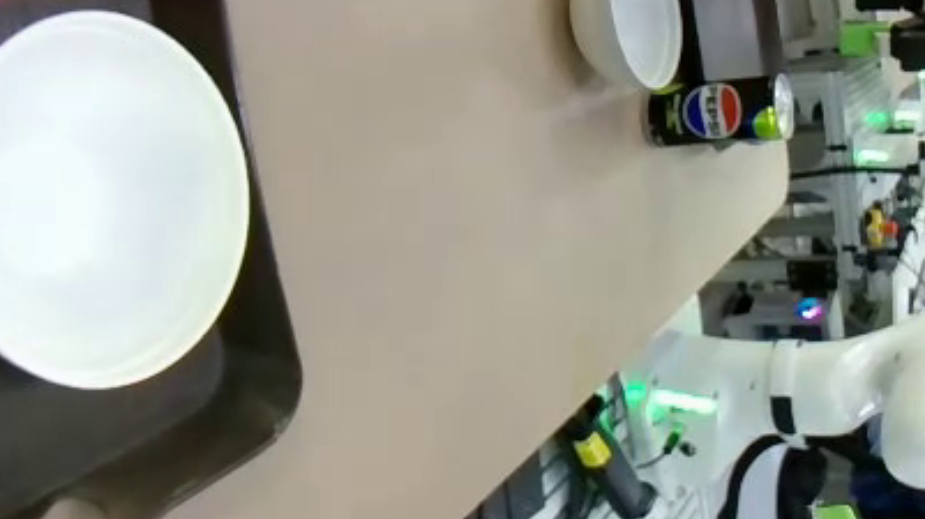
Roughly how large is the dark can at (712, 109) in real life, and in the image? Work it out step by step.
True size ≈ 12.2 cm
Endpoints: (646, 113), (793, 106)
Apparent size = √((793 - 646)² + (113 - 106)²) = 147 px
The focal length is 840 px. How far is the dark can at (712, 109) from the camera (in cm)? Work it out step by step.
Distance from the camera = focal length × true size / apparent size = 840 × 12.2 / 147 = 69.7 cm
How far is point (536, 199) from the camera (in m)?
0.538
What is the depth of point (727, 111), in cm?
64.9
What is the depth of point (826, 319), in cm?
257.6
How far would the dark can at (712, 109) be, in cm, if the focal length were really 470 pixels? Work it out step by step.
Distance from the camera = focal length × true size / apparent size = 470 × 12.2 / 147 = 39.0 cm
